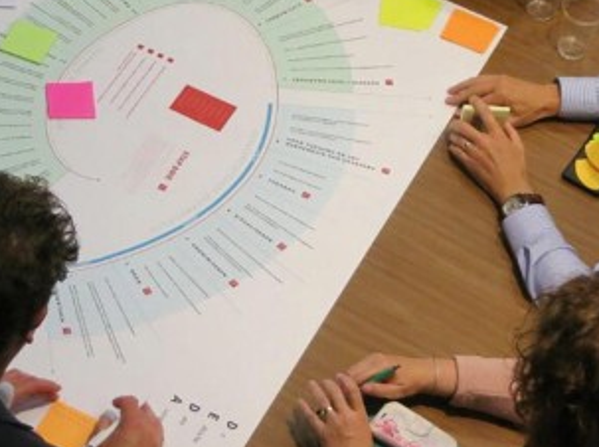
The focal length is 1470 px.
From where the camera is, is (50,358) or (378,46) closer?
(50,358)

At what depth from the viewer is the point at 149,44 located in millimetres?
2813

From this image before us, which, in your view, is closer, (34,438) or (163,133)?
(34,438)

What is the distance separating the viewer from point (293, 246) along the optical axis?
8.52 ft

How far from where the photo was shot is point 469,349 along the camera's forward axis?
2.55 meters

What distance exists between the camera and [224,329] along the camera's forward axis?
2476 mm

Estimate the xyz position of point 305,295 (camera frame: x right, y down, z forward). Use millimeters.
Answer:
(10, 124, 2545)

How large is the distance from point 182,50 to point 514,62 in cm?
66

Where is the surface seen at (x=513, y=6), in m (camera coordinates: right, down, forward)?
(0.44, -0.44, 3.02)

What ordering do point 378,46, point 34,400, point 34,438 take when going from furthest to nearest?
point 378,46, point 34,400, point 34,438

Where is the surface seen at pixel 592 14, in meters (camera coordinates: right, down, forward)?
(0.60, -0.43, 3.03)

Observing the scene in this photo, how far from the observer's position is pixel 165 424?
7.75 feet

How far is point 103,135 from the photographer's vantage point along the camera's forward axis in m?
2.67

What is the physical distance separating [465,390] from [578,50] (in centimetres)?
87

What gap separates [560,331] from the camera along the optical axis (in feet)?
6.96

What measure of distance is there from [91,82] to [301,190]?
17.8 inches

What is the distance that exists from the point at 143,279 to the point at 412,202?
1.74ft

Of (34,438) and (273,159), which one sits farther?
(273,159)

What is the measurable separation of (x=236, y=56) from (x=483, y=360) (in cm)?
79

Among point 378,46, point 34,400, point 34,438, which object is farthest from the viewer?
point 378,46

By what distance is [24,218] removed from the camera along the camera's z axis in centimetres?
197

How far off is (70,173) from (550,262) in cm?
86

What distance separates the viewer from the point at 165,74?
9.11ft
